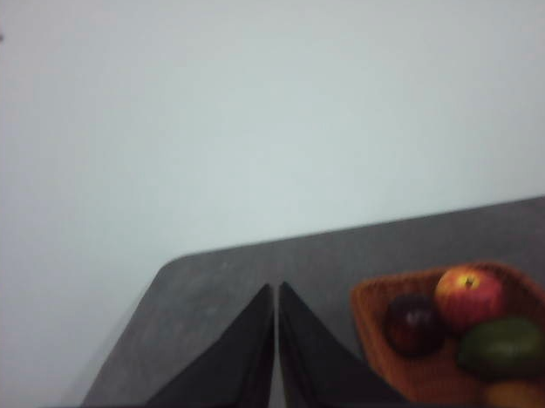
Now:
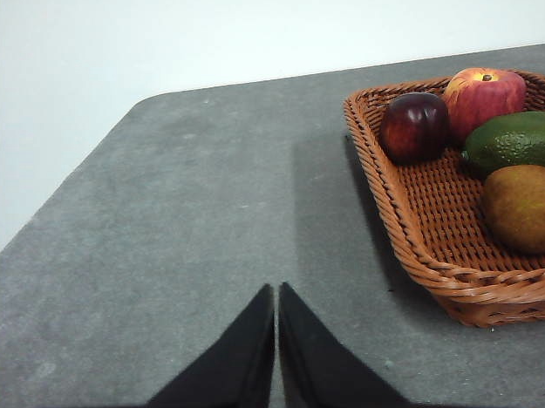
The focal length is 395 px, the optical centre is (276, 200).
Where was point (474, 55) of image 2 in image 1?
[460, 214]
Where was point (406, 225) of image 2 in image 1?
out of view
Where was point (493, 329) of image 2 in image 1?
out of view
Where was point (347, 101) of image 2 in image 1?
[353, 293]
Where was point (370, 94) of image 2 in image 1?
[372, 286]
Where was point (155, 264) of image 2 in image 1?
out of view
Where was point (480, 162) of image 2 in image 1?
[474, 367]
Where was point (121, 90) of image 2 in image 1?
[148, 254]
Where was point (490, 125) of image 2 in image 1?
[478, 334]
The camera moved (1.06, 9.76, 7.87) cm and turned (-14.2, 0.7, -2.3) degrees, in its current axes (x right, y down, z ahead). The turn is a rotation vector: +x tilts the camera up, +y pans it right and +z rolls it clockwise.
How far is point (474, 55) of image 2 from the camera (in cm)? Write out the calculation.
In image 1: (460, 214)
Lens distortion: small
With the camera's turn undone = (460, 214) rotated by (14.2, -0.7, 2.3) degrees = (459, 123)
Shift in y = 123 − 55 = 68 px
Pixels from centre = 123 − 200 = -77 px
Depth = (focal length × move down − pixels from centre × move ahead) / shift = (395 × 9.76 − (-77) × 7.87) / 68 = (3855.2 − (-605.99)) / 68 = 4461.19 / 68 = 65.6 cm
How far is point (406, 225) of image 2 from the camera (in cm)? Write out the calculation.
In image 1: out of view, so can't triangulate
Depth ≈ 23.0 cm
